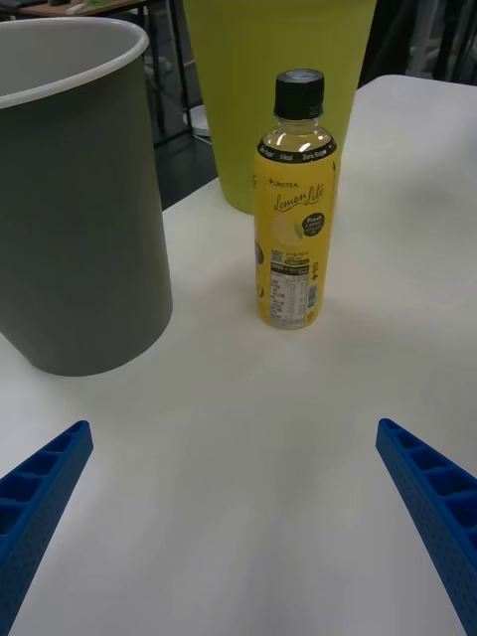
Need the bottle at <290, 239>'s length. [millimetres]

roughly 206mm

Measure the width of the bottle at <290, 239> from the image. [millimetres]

roughly 59mm

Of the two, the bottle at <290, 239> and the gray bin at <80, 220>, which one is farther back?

the bottle

